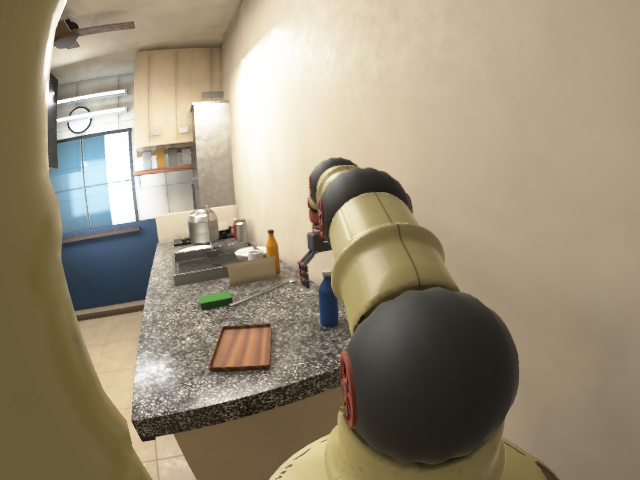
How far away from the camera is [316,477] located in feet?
0.943

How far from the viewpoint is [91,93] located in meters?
2.910

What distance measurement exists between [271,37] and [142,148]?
6.821 ft

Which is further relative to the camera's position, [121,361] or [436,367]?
[121,361]

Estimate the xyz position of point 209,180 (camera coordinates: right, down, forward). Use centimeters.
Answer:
(-106.3, -57.2, 283.7)

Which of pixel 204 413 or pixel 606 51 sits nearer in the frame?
pixel 606 51

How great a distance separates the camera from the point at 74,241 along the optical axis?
3115 mm

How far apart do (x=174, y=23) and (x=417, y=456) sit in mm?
3266

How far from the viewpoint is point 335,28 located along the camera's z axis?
98.2 centimetres

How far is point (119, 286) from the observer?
3.482 metres

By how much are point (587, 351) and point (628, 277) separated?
0.536 feet

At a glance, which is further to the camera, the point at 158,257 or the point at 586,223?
the point at 158,257

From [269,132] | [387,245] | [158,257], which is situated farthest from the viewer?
[158,257]

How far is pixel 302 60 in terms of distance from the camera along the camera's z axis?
1260 mm

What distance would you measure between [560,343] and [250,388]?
0.734 m

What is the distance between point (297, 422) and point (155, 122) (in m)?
3.071

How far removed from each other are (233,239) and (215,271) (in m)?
1.053

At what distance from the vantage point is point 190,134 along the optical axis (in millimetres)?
2966

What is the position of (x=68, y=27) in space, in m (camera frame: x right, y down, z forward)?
(-1.948, -1.646, 1.445)

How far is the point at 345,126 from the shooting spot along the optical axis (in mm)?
1050

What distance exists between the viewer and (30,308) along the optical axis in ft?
0.121

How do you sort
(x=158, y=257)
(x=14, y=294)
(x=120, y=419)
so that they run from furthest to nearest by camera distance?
(x=158, y=257), (x=120, y=419), (x=14, y=294)

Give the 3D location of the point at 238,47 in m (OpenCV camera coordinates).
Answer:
(-0.701, -1.655, 2.268)
